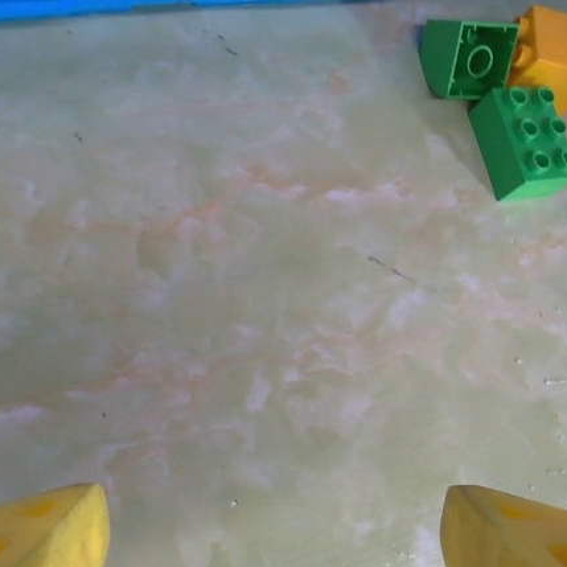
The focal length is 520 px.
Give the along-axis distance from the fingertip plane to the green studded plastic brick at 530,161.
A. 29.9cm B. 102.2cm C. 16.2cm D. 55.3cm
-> C
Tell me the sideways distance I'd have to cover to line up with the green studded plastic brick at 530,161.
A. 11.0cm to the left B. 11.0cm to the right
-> B
